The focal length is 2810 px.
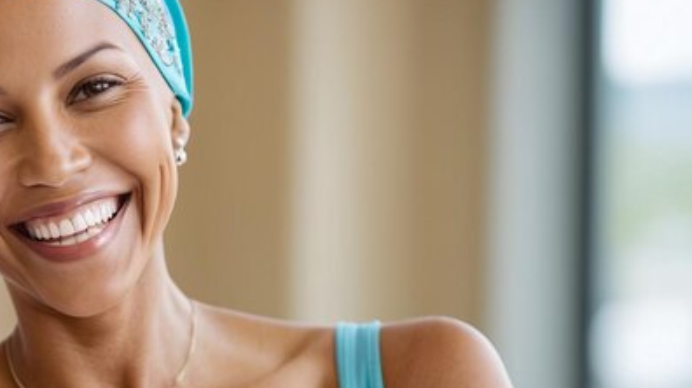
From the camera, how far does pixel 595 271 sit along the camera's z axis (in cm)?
1003

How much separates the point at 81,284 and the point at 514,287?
7.84 meters

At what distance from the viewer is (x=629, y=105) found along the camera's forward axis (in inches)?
387

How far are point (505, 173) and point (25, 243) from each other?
7.79m

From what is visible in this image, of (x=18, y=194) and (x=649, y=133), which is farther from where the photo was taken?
(x=649, y=133)

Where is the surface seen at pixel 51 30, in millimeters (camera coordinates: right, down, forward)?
(-219, -121, 2090)

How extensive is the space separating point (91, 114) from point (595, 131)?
314 inches

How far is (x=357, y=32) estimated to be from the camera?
10.1 meters

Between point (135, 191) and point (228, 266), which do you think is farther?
point (228, 266)

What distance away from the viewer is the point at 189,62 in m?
2.40

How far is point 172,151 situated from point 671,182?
7.42 metres

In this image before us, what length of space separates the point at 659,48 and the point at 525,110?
0.59 meters

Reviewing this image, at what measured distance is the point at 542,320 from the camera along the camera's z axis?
10003mm

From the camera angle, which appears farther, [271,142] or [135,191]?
[271,142]

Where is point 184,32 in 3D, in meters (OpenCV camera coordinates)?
(-0.14, -0.14, 2.43)

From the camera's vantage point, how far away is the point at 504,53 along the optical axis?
9754 mm

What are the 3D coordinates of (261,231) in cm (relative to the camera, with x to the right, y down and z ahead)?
(-31, 14, 1037)

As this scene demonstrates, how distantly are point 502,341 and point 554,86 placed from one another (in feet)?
3.03

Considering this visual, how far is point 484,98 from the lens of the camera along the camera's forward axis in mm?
9807

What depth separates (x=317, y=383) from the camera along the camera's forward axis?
244cm

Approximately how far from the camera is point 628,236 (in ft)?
32.4
